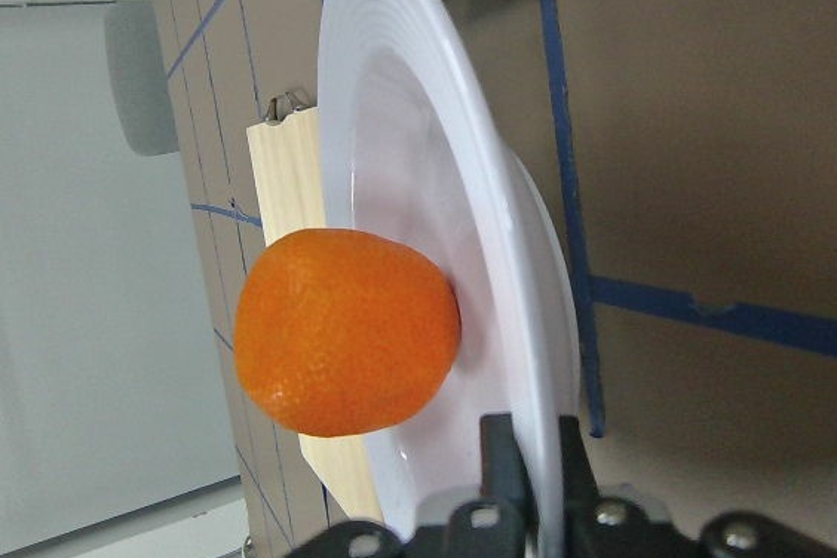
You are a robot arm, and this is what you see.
- For my lab report, what is the width of the orange? Give it in metres. Return JSON.
- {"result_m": 0.070}
- Say the depth of the orange. Give it in metres. Return JSON.
- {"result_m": 0.197}
- Tell me the distance from the viewpoint to the plate near (420, 172). Give it in metres. Return JSON.
- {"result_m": 0.251}
